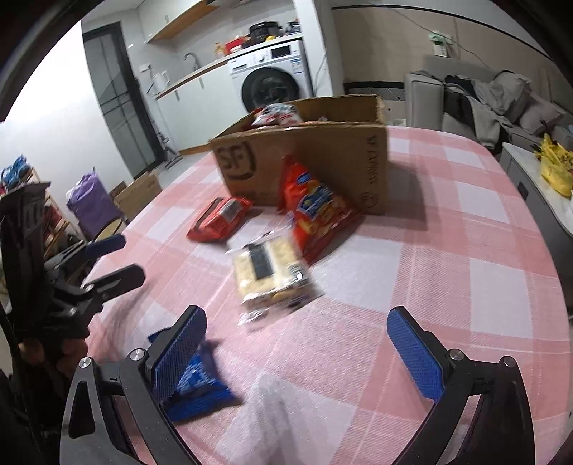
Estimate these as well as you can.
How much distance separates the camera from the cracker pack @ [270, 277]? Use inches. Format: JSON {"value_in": 7.1}
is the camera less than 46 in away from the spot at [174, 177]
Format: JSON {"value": false}
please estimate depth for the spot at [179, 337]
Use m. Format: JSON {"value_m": 0.078}
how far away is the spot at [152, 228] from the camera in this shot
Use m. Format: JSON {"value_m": 0.321}
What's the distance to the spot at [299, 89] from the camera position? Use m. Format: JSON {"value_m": 1.316}
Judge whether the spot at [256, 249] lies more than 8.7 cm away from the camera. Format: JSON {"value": true}
